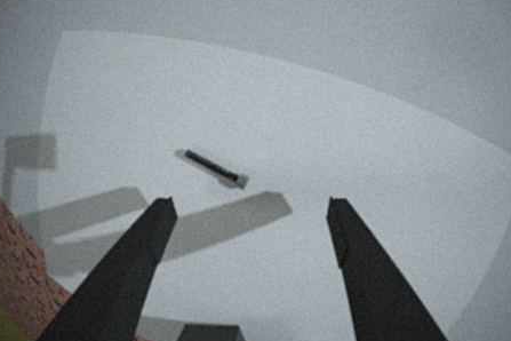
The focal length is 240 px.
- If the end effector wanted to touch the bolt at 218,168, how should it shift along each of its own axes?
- 1.7 cm to the left; 1.0 cm up; 1.9 cm forward.
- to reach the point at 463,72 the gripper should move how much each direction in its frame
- 13.7 cm to the right; 6.8 cm up; 4.1 cm forward.
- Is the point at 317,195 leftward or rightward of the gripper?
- Right.
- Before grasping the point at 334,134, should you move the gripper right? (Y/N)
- Y.
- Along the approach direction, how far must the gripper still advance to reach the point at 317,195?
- 1.6 cm.
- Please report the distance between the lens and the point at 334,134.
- 12.1 cm.
